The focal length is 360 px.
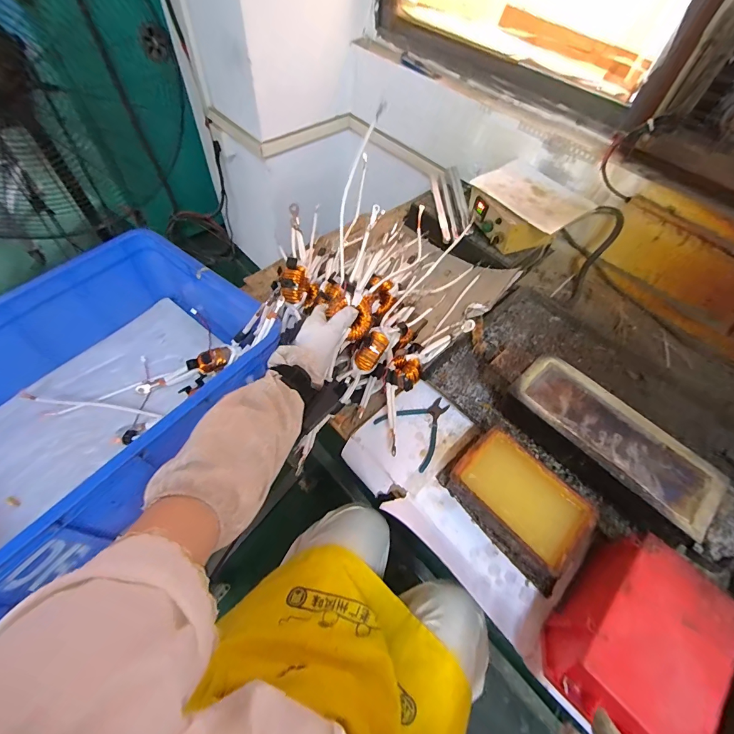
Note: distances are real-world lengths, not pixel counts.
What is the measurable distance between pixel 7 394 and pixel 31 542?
0.445 meters

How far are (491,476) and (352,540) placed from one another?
0.902 feet

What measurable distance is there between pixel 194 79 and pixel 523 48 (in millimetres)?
1104

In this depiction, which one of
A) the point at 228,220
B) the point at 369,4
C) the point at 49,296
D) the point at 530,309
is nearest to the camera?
the point at 49,296

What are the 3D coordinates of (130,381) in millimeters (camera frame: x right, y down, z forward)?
(-505, 30, 776)

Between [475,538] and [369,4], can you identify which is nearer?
[475,538]

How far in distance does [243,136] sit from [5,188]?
1701 millimetres

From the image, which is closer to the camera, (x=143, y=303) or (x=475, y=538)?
(x=475, y=538)

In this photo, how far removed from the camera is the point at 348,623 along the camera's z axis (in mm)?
537

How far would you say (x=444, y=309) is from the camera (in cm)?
89.2

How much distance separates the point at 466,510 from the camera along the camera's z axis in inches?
23.92

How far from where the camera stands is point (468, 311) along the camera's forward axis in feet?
2.687

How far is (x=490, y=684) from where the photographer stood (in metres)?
1.193

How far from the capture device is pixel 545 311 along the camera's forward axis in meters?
0.887

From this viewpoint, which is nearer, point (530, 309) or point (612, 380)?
point (612, 380)

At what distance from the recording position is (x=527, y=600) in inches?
21.58

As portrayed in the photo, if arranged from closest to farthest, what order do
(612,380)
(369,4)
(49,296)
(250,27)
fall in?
1. (49,296)
2. (612,380)
3. (250,27)
4. (369,4)

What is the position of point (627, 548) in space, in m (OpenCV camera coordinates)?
(0.364, 0.254, 0.508)

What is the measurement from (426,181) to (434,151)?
0.134 m

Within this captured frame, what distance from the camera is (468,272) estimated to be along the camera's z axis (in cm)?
90.7

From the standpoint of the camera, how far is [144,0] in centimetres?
126.8

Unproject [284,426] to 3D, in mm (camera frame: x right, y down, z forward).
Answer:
(-100, 73, 441)

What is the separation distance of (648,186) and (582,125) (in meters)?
0.244
